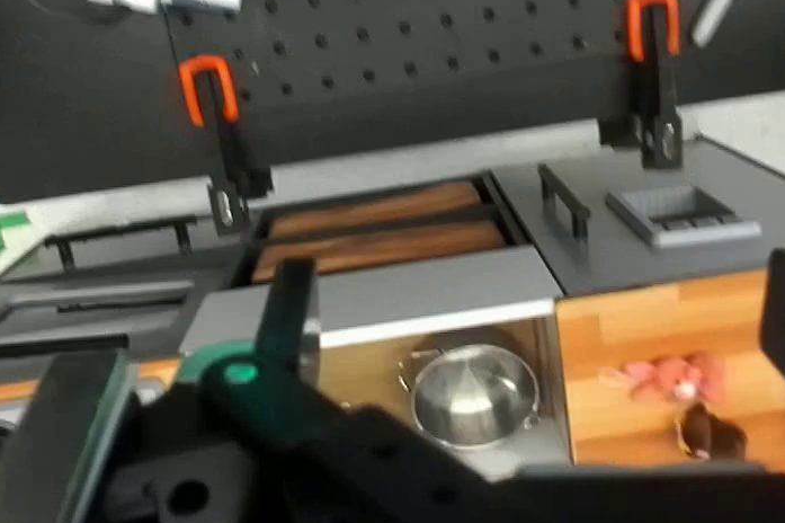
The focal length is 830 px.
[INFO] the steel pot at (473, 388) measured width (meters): 0.122
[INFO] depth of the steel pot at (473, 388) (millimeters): 792
